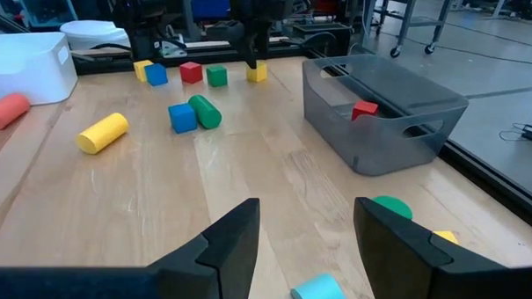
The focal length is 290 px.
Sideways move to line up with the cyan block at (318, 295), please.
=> right: 1.7 cm
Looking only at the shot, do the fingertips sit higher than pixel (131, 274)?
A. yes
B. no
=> A.
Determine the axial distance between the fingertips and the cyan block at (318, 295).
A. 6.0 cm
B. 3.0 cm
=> A.
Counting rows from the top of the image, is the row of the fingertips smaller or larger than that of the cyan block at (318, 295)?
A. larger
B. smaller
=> B.
